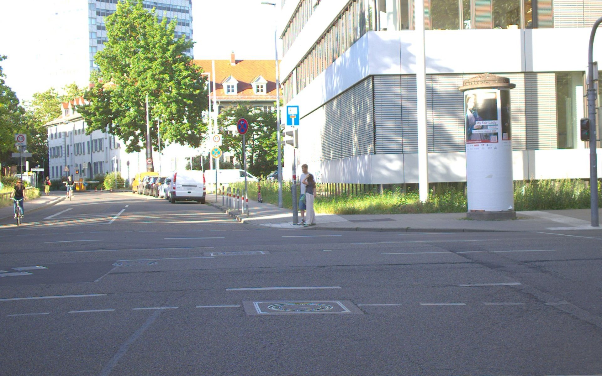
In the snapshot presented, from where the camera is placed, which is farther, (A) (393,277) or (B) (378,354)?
(A) (393,277)

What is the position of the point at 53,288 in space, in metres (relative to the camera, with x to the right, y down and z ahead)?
(-3.38, 1.42, 14.75)

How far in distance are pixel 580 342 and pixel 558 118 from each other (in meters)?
34.2

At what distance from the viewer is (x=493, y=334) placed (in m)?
10.1

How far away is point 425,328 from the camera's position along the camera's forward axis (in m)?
10.5

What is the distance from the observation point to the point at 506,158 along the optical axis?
31.2m

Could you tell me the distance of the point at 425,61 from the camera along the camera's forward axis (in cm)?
4216

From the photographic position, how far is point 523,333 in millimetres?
10218

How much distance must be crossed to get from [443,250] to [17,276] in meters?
7.64

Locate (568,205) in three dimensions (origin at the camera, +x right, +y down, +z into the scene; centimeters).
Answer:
(883, 68, 3521)

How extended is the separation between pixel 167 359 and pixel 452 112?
34.6m

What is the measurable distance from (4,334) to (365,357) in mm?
3830

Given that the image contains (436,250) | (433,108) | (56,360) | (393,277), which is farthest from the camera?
(433,108)

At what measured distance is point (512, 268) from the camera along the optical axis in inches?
643

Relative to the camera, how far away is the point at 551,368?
8512 millimetres

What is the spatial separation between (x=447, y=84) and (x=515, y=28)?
3452 millimetres

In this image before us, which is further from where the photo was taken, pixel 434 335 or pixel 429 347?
pixel 434 335

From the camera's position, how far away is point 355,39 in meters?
49.8

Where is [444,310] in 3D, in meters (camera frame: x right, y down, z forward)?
(1.58, 1.36, 11.71)

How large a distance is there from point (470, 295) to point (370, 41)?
105 feet

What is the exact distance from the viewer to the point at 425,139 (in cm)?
4231

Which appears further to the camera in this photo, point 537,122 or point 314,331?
point 537,122

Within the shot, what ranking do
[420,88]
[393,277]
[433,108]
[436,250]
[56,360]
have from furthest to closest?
[420,88] → [433,108] → [436,250] → [393,277] → [56,360]
